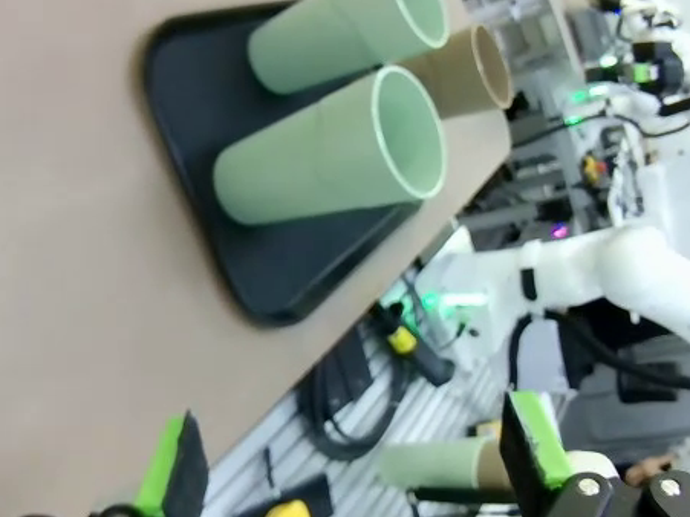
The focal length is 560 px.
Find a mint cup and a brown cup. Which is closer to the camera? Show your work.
Mint cup: at (364, 147), depth: about 32.1 cm
Brown cup: at (467, 78), depth: about 47.9 cm
Depths: 32.1 < 47.9
Closer: mint cup
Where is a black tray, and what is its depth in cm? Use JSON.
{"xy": [208, 101], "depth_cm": 43.3}
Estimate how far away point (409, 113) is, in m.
0.383
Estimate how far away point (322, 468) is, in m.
0.659
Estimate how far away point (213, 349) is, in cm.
39.5
